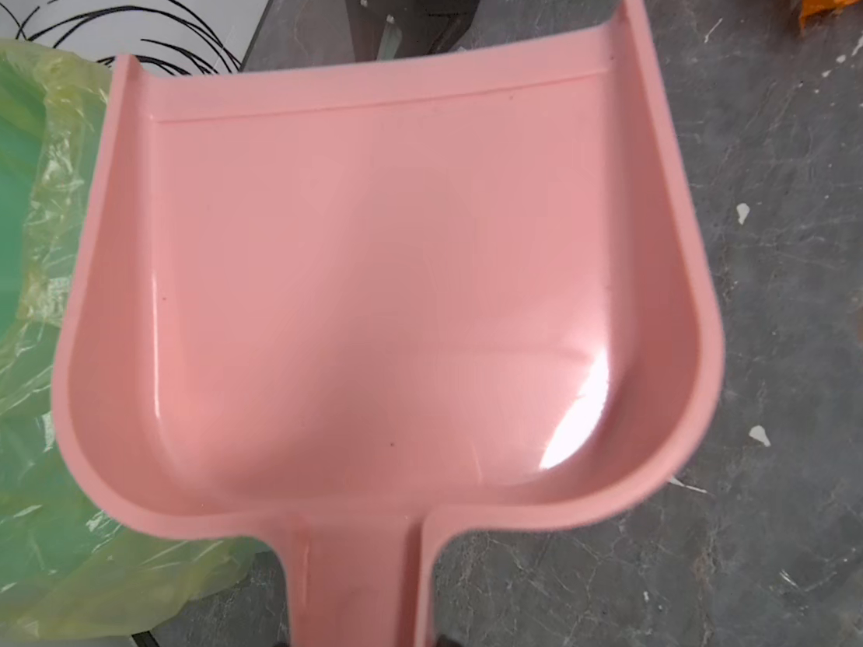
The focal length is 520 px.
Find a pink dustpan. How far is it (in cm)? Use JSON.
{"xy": [391, 332], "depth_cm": 13.4}
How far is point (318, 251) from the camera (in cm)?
14.2
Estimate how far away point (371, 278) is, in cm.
13.8
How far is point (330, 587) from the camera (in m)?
0.091
